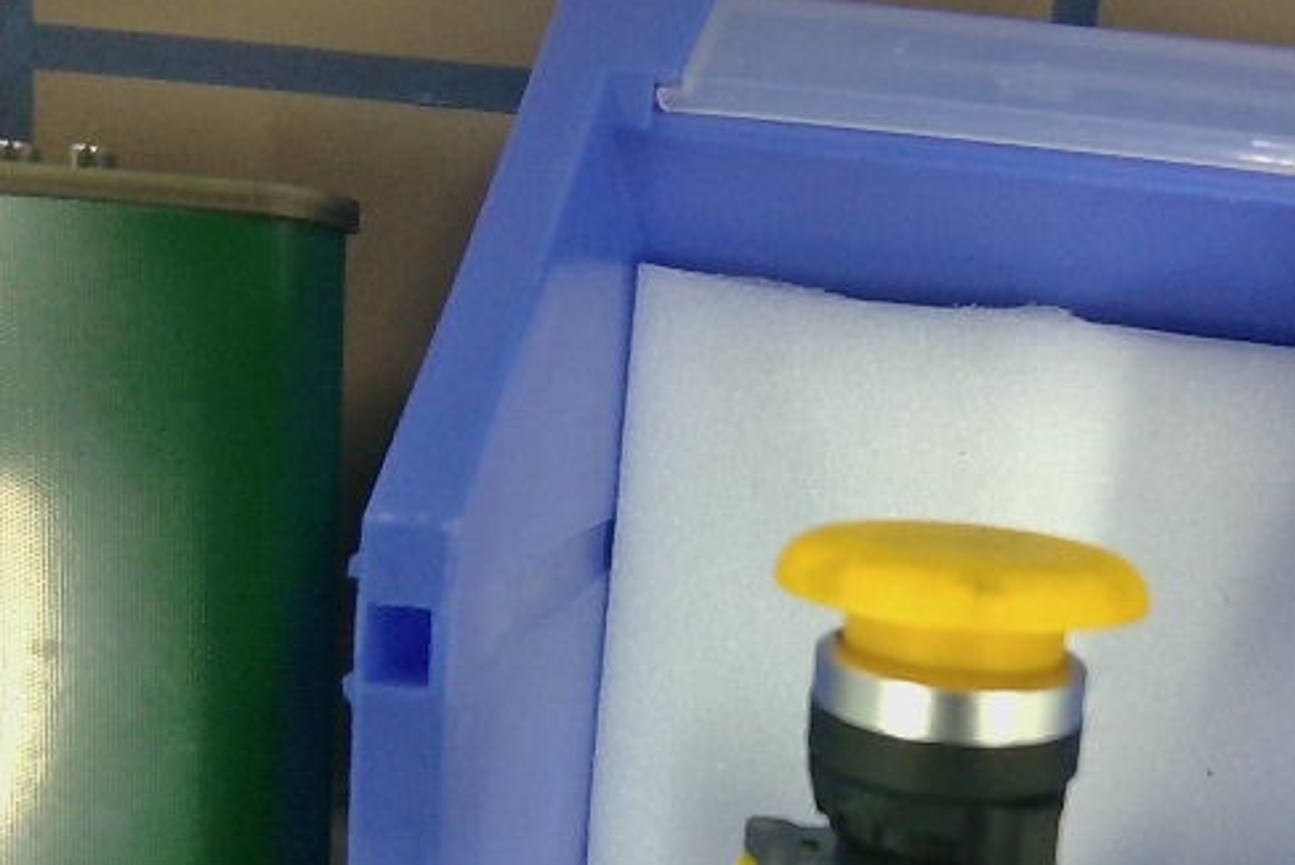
length the yellow-capped button at [947, 602] please
(A) 5.4 centimetres (B) 7.7 centimetres (C) 3.8 centimetres (D) 2.6 centimetres
=> (C) 3.8 centimetres
